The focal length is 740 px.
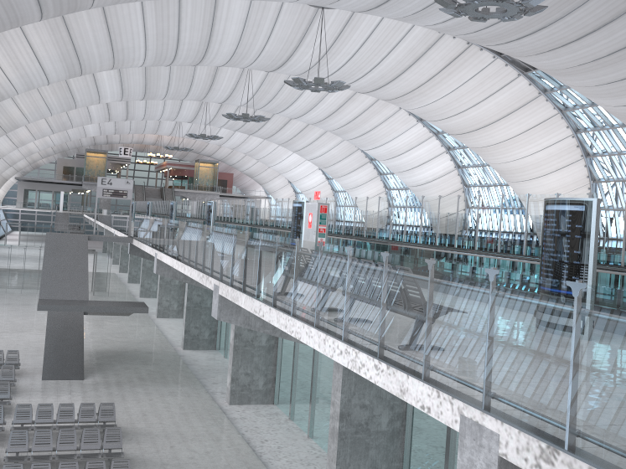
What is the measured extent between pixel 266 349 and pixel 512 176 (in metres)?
38.8

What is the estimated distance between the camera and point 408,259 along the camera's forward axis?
22.5ft

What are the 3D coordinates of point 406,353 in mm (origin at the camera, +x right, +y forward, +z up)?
(848, 6803, -1087)

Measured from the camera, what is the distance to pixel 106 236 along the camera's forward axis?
32.4 meters

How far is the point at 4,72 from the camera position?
1712 inches

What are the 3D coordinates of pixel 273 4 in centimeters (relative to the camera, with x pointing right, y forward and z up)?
(-237, 4424, 1382)

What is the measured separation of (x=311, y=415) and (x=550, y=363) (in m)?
17.8

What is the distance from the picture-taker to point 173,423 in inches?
878

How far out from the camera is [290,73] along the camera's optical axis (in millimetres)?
54105

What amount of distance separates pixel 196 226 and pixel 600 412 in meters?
14.0

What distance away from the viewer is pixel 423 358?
6479 mm

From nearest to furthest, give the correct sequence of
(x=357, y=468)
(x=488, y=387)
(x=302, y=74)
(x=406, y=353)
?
(x=488, y=387)
(x=406, y=353)
(x=357, y=468)
(x=302, y=74)

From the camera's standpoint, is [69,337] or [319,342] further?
[69,337]

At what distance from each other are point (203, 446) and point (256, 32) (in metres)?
32.1

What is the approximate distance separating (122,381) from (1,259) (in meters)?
27.1

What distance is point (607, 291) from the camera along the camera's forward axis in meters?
4.36

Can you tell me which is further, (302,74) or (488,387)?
(302,74)

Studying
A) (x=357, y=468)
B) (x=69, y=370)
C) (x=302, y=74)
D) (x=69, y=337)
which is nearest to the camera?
(x=357, y=468)

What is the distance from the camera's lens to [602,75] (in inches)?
1524

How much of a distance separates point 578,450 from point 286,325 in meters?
6.19

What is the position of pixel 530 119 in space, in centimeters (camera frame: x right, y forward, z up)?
(1571, 5314, 831)

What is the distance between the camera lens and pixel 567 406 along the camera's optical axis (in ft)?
15.2
